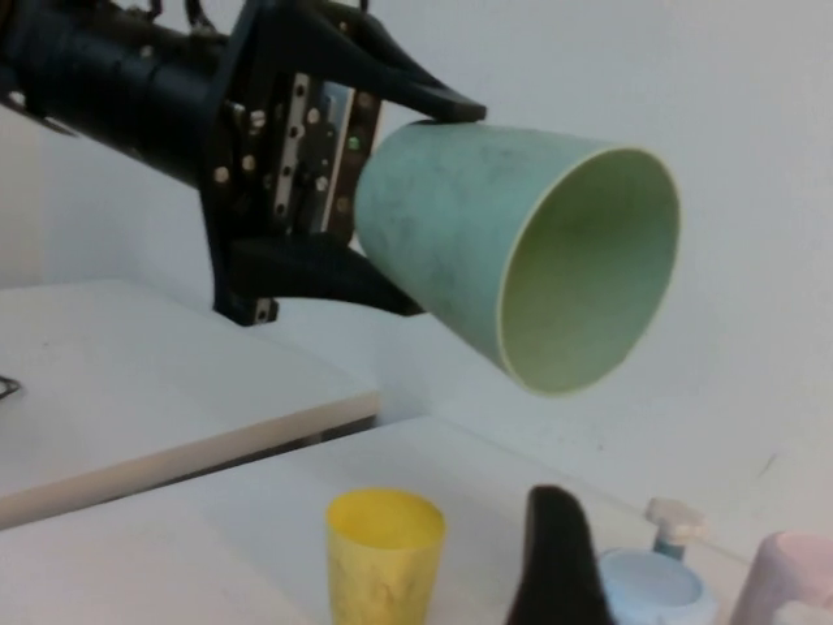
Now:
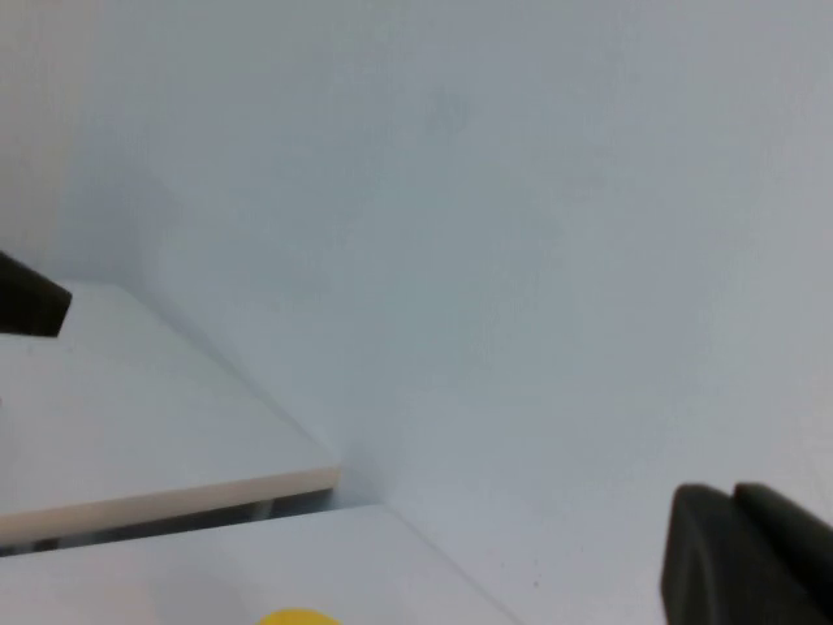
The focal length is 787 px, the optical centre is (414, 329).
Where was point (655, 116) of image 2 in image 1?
out of view
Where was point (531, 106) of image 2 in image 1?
out of view
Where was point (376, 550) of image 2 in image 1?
[434, 450]
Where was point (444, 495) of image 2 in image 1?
[491, 387]
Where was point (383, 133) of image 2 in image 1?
hidden
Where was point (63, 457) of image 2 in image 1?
[105, 423]
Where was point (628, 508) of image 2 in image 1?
[680, 345]
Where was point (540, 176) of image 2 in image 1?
[523, 30]
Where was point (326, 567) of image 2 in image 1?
[387, 471]
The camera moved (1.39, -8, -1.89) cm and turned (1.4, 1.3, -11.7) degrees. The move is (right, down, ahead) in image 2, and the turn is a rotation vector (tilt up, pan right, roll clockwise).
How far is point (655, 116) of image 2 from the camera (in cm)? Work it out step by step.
Same point in image 1: out of view, so can't triangulate
Depth ≈ 63.7 cm
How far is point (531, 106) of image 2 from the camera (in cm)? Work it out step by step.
Same point in image 1: out of view, so can't triangulate
Depth ≈ 71.4 cm
